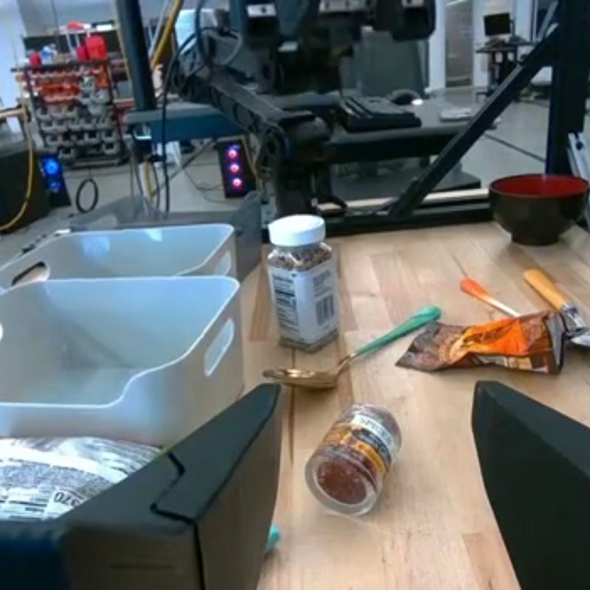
From the camera's perspective, if the gripper moves sideways to knock the orange snack packet at (486,343) aside, is the gripper side farthest from the orange snack packet at (486,343) its left or right? left
If the camera may only move in a straight line, which of the spice jar at (299,277) or the small jar at (351,459) is the shorter trip to bump? the small jar
Interpolating halfway from the small jar at (351,459) toward the orange snack packet at (486,343), is the new point to the left or right of where you started? right
If the small jar at (351,459) is ranked as less distant from the camera than the orange snack packet at (486,343), is that ranking wrong or correct? correct
Which has less clearance from the photo's bottom edge, the small jar at (351,459) or the spice jar at (299,277)? the small jar
